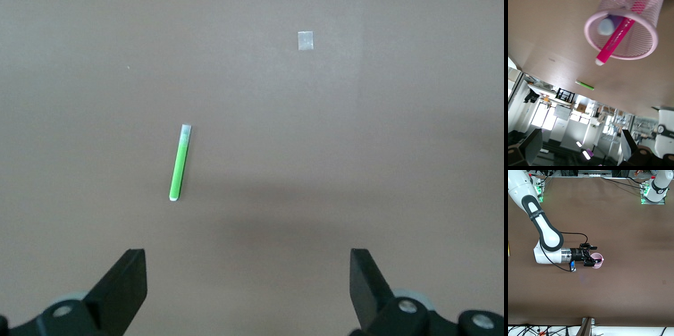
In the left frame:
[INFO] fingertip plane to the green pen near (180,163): 40.6 centimeters
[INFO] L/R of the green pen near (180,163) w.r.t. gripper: left
